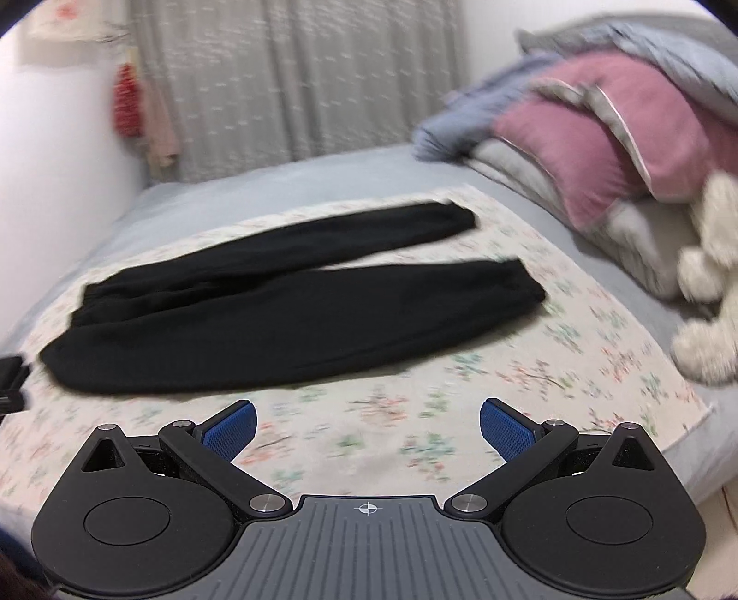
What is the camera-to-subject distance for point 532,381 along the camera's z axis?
30.6 centimetres

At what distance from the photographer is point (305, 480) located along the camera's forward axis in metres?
0.25

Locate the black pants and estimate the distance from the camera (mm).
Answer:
(286, 318), 415 mm

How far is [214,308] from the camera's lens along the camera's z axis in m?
0.45

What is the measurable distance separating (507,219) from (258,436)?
568 millimetres

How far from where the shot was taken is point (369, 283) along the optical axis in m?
0.44

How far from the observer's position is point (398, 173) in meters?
0.97

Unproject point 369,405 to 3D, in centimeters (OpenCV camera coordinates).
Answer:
(-0.5, 7.5, 30.8)

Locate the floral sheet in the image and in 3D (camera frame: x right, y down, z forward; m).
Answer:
(507,369), at (0.131, 0.047, 0.323)

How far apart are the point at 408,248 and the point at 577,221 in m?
0.29

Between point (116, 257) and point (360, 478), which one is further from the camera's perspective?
point (116, 257)

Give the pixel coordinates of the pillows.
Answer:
(610, 141)

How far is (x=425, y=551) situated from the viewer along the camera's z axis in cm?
4.5

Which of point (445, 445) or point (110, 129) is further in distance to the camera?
point (110, 129)

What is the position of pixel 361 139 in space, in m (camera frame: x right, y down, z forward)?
(-0.100, -1.282, 2.189)

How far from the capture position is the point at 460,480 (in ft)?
0.77

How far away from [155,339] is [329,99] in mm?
2220

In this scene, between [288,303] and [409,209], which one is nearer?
[288,303]

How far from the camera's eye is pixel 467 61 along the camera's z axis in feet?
6.18

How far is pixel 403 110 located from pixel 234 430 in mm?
2511
